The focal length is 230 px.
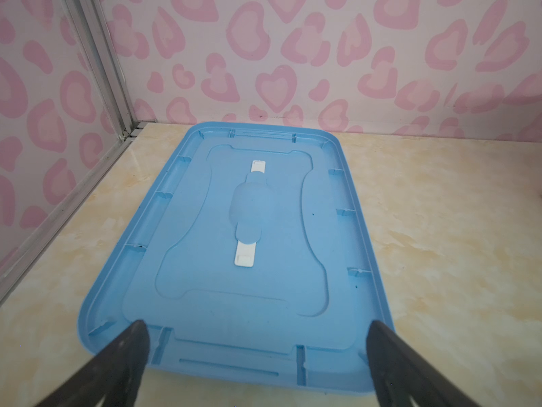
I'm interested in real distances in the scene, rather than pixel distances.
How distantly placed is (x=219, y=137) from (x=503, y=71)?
0.478 meters

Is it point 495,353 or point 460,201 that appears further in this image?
point 460,201

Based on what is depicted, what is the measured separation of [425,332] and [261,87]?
1.287ft

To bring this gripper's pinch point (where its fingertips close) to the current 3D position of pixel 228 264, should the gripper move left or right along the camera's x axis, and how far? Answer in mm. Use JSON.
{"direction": "left", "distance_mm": 35}

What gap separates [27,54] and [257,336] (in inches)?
16.15

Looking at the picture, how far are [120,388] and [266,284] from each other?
141 mm

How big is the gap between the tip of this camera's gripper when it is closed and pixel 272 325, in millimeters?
99

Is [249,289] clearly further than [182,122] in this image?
No

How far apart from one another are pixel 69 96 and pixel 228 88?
0.247 metres

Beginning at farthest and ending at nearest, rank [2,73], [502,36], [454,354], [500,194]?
1. [502,36]
2. [500,194]
3. [2,73]
4. [454,354]

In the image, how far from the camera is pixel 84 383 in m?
0.060

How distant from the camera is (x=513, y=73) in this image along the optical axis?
1.331 ft

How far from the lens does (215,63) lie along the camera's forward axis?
38.4cm

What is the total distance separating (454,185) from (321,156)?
18.6 centimetres

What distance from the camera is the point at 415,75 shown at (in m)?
0.403

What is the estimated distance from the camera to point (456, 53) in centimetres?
38.4

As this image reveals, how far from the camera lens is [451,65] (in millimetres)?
396

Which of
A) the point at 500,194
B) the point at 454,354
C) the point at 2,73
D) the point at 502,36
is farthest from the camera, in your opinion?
the point at 502,36

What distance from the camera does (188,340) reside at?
0.557 ft

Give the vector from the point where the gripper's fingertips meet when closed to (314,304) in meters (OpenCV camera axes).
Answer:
(0.045, 0.030, 0.106)

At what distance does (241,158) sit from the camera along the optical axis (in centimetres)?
33.9

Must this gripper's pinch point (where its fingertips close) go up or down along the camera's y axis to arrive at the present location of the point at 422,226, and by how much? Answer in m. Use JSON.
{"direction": "up", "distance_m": 0.026}

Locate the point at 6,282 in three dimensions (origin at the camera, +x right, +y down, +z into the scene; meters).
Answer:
(-0.300, 0.083, 0.235)

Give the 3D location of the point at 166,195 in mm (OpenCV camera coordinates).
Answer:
(-130, -9, 270)

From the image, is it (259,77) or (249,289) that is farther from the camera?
(259,77)

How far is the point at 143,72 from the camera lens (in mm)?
391

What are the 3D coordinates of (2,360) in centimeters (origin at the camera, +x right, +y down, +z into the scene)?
(-19.9, 10.9, 15.3)
